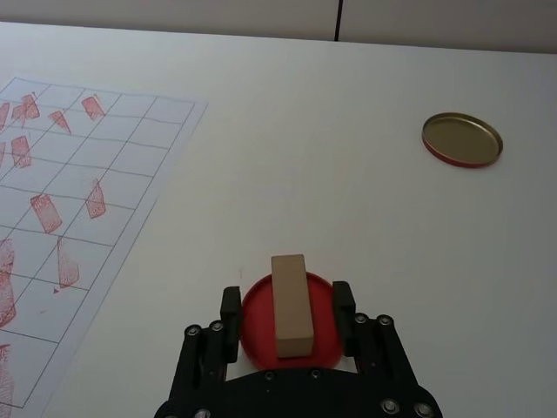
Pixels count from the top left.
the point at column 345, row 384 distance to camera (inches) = 4
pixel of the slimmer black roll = Can't see any slimmer black roll
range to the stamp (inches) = 7
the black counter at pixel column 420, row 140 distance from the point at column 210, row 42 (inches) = Not in frame
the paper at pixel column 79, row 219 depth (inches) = 10
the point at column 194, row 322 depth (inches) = 8
